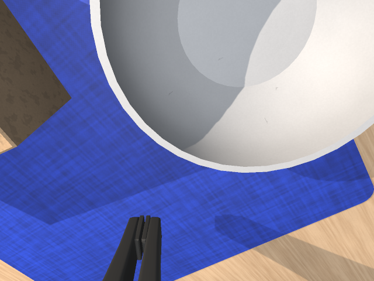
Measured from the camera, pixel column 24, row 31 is 12 centimeters away.
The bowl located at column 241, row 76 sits 12 centimeters from the camera.
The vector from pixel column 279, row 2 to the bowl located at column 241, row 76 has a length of 3 centimeters.
